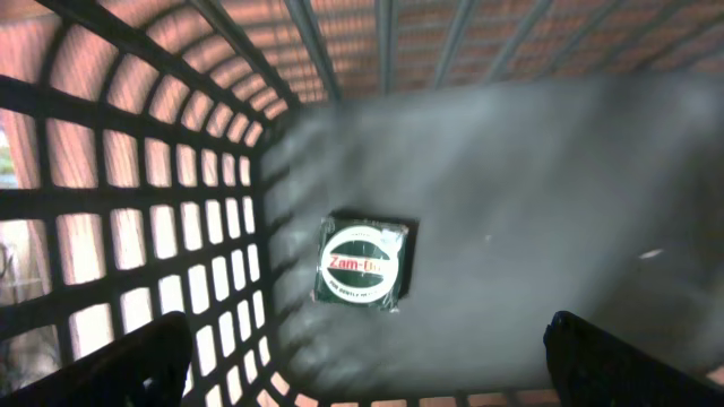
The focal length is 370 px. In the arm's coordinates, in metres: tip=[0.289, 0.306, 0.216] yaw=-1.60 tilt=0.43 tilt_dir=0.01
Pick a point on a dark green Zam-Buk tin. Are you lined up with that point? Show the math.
Dark green Zam-Buk tin: pixel (363, 243)
Going straight down, the gripper lands at: (365, 244)
Offset right in the picture ≈ -0.002 m
Offset up in the picture ≈ 0.001 m
Picture right, in the arm's axes = (cos(yaw), sin(yaw)) = (cos(-1.60), sin(-1.60)) = (-0.029, -1.000)
Picture up, in the arm's axes = (-sin(yaw), cos(yaw)) = (1.000, -0.029)
Move = offset right × picture right + offset up × picture up = -0.002 × (-0.029, -1.000) + 0.001 × (1.000, -0.029) = (0.001, 0.002) m
Goal = tip + move = (0.289, 0.306) + (0.001, 0.002) = (0.290, 0.308) m
Length of the move = √(0.001² + 0.002²) = 0.002 m
Lined up (within 0.02 m)? 0.002 < 0.02, so yes
